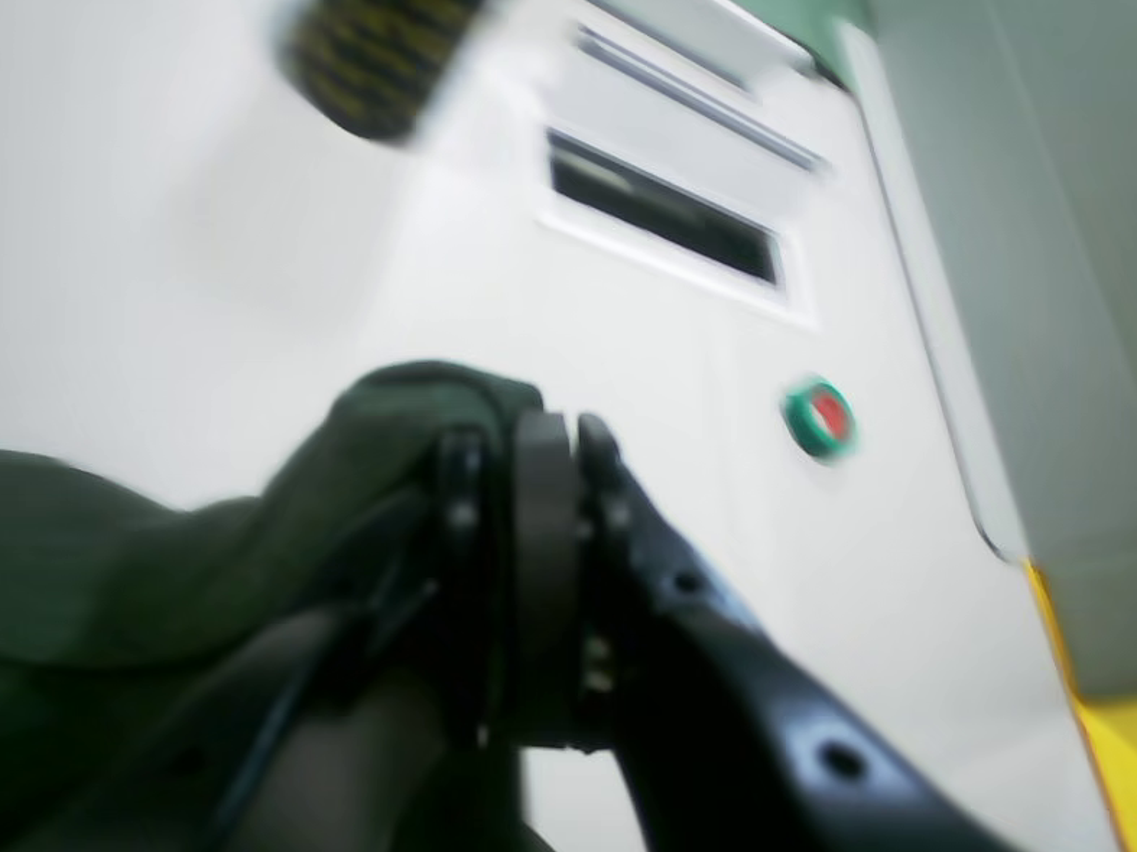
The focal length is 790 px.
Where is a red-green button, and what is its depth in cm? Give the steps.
Location: (816, 418)
Opposite edges: (802, 387), (840, 455)
Size in the image = sqrt((840 - 802)^2 + (455 - 387)^2) = 78 px
Actual size: about 5.1 cm
Distance from the camera = focal length * actual size / size in the image = 790 * 5.1 / 78 = 51.7 cm
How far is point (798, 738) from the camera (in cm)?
6.5
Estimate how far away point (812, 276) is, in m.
0.598
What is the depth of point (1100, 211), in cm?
60.3
